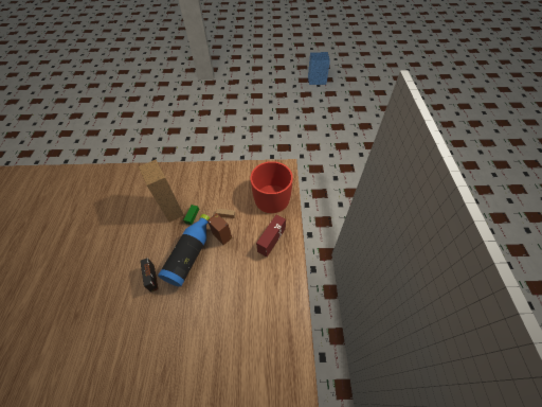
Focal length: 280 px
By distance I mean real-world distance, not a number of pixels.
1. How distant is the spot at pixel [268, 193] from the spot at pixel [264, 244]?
14.5 cm
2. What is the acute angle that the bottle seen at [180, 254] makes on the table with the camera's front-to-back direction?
21°
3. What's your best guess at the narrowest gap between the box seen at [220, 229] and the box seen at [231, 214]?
3.8 cm
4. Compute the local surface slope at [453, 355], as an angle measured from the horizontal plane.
90°
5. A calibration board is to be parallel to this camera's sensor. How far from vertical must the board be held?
55°
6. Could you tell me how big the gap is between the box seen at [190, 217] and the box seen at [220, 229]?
7.7 cm
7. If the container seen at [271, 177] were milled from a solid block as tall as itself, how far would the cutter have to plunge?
10.6 cm
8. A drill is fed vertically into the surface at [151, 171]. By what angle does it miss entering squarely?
0°
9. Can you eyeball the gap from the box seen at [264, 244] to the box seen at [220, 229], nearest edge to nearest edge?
9.0 cm
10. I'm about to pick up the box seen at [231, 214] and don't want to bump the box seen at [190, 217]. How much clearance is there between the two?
6.2 cm
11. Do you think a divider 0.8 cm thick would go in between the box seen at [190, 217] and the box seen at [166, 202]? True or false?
True
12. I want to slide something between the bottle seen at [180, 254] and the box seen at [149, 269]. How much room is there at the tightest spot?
1.5 cm
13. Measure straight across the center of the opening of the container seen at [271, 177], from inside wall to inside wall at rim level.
11.7 cm
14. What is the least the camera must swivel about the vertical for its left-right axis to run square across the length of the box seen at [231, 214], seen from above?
80°
